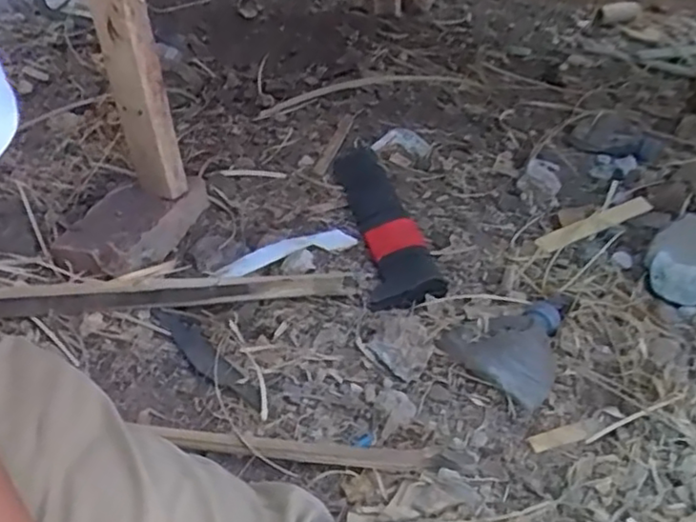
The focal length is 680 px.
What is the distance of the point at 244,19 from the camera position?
1.242m

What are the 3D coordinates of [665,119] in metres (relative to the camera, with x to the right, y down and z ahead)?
(0.511, -0.228, 1.091)

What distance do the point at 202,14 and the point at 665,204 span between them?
0.852m

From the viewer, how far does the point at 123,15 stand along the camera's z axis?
0.624m

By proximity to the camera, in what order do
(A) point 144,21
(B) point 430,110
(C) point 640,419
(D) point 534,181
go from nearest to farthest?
(C) point 640,419 → (A) point 144,21 → (D) point 534,181 → (B) point 430,110

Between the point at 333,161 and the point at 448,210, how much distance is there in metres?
0.172

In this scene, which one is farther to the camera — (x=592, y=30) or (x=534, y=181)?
(x=592, y=30)

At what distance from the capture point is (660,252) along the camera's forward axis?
73.3 centimetres

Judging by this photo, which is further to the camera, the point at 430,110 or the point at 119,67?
the point at 430,110

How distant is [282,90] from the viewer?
1.033 m

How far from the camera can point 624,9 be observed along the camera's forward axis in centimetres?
134.9

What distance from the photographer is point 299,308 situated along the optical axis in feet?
2.182

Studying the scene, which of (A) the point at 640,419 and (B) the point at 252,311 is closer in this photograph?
(A) the point at 640,419

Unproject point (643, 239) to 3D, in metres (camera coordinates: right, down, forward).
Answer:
(0.358, -0.026, 0.821)

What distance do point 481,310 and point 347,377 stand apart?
0.157 meters

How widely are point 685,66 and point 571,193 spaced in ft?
1.839

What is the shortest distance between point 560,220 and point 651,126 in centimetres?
36.6

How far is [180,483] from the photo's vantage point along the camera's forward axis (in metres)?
0.330

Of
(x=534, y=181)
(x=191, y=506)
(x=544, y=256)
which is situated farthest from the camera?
(x=534, y=181)

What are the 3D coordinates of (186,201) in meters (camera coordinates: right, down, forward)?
(-0.181, -0.067, 0.757)

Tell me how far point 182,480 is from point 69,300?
14.36 inches

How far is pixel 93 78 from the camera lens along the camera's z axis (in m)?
1.023

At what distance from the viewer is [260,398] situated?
0.569 m
